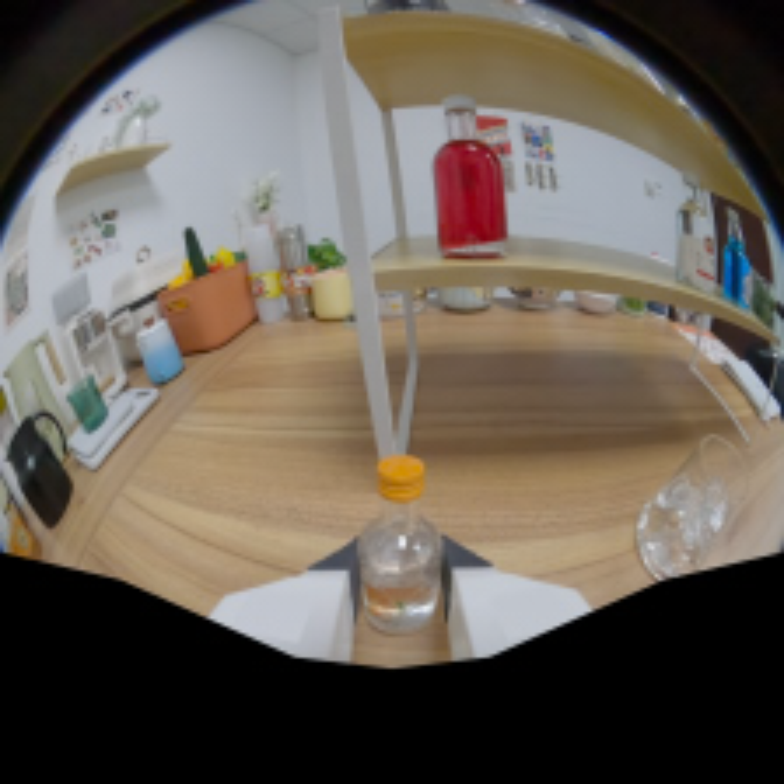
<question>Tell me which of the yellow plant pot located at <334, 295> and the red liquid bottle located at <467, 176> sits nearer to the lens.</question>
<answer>the red liquid bottle</answer>
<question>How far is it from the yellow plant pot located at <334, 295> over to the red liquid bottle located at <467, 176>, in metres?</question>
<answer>0.457 metres</answer>
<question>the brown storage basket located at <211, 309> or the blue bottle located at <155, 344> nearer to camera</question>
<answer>the blue bottle</answer>
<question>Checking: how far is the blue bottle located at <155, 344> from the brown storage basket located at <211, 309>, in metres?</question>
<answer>0.132 metres</answer>
